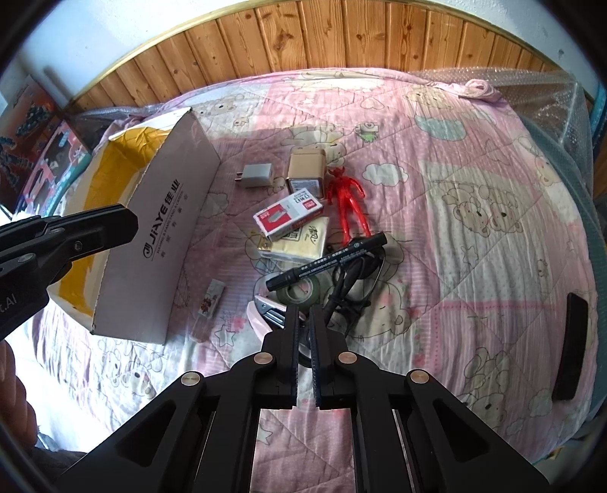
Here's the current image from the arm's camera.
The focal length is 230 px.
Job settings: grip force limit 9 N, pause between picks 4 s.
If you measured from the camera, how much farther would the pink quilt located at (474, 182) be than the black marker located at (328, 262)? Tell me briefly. The gap is 0.038 meters.
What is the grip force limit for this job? The grip force limit is 9 N.
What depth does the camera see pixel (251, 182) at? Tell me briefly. Maybe 0.320 meters.
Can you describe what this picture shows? A black gripper reaches over a pink patterned quilt holding a pile of small items, including a red figure, a black marker and small boxes, with an open white box to the left.
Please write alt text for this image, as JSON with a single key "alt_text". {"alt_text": "Black gripper above a pink quilt with a cluster of small objects and an open white box with a yellow interior"}
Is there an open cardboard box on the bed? Yes, there is.
